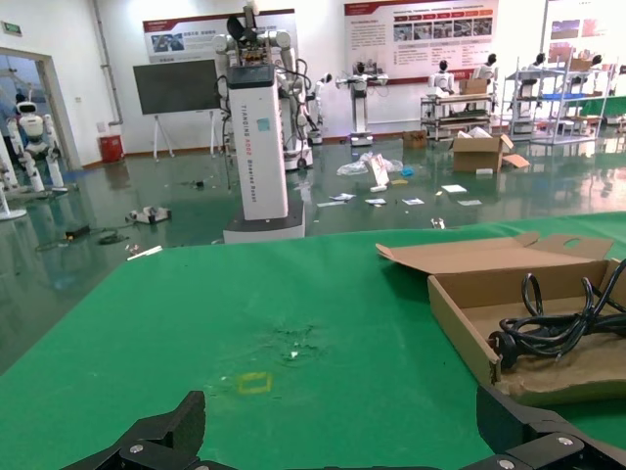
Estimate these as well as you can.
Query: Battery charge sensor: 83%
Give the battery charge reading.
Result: 83%
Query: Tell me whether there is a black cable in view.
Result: Yes, there is a black cable in view.
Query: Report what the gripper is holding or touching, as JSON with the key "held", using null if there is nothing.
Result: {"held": null}
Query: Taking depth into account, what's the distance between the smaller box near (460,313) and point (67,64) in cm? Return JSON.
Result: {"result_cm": 695}
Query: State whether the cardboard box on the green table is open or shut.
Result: It's open.
